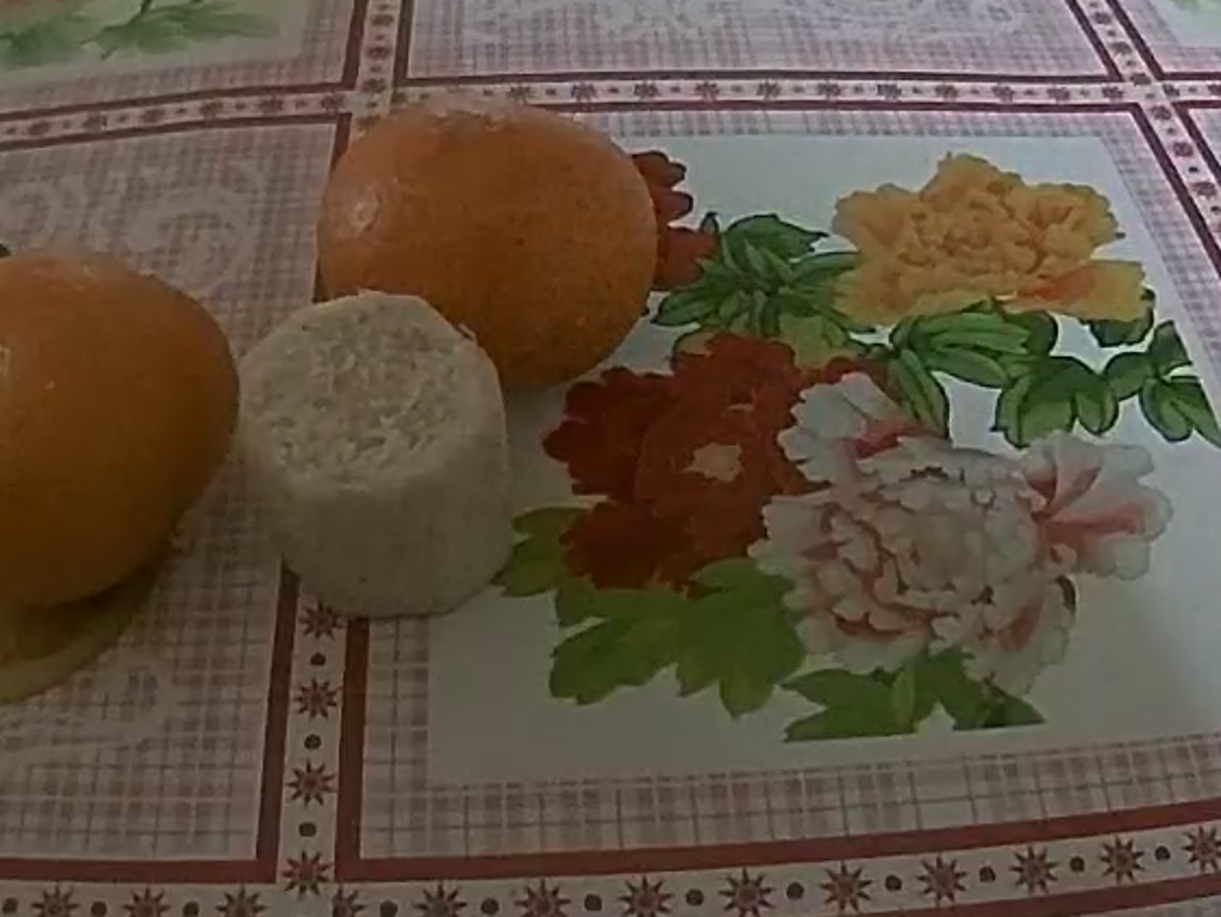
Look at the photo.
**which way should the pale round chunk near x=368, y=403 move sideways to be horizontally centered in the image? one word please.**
Right.

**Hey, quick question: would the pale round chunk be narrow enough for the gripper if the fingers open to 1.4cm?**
No.

